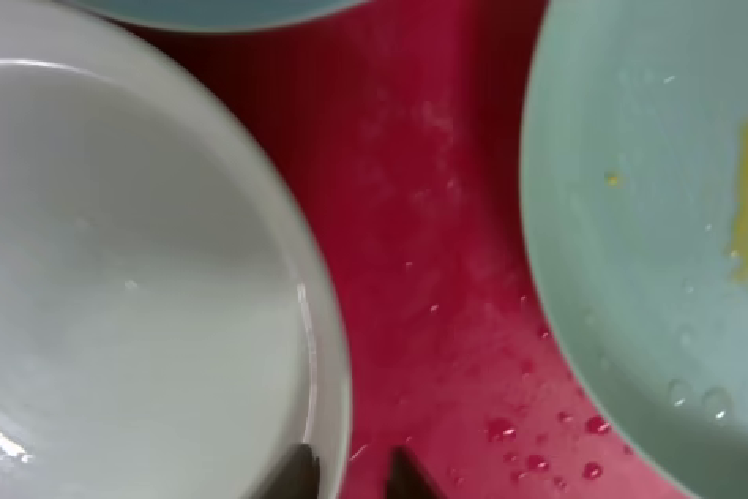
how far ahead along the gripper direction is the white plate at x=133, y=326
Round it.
0.06 m from the fingertips.
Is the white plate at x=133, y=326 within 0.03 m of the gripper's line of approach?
no
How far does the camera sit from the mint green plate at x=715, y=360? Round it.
Its depth is about 0.12 m.
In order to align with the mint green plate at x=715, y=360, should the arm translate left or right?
Going by the photo, right.
